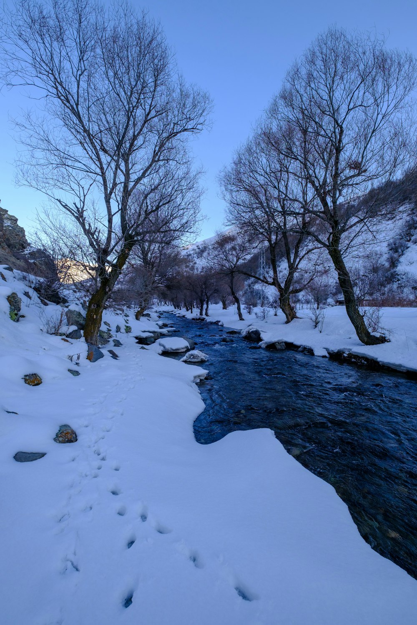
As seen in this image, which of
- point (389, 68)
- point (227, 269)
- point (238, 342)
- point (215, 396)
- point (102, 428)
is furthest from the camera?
point (227, 269)

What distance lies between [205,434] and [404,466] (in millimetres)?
2932

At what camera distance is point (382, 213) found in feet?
27.0

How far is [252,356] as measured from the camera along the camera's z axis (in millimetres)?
10047

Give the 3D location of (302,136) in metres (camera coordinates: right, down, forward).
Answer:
(3.98, -7.48, 9.94)

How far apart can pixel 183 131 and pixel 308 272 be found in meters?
10.4

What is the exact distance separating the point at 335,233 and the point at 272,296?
1188 inches

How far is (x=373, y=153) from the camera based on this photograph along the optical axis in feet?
26.1

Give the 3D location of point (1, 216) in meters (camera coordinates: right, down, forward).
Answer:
(-13.18, -6.10, 14.92)

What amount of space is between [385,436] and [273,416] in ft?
6.08

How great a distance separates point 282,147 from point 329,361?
922 cm

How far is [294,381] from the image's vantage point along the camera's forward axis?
22.3 ft

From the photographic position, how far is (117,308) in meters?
13.2

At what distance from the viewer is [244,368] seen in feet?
27.5

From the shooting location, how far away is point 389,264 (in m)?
30.2

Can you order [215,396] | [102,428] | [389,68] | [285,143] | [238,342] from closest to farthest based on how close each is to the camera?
[102,428] → [215,396] → [389,68] → [285,143] → [238,342]

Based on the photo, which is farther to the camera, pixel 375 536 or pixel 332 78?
pixel 332 78

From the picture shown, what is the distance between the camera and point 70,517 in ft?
5.96

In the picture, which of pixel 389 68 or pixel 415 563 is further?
pixel 389 68

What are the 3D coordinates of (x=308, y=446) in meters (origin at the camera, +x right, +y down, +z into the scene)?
(1.58, 2.11, 3.69)

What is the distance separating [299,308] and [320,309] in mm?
11044

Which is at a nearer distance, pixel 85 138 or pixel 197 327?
pixel 85 138

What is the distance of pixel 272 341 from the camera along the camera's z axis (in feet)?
38.2
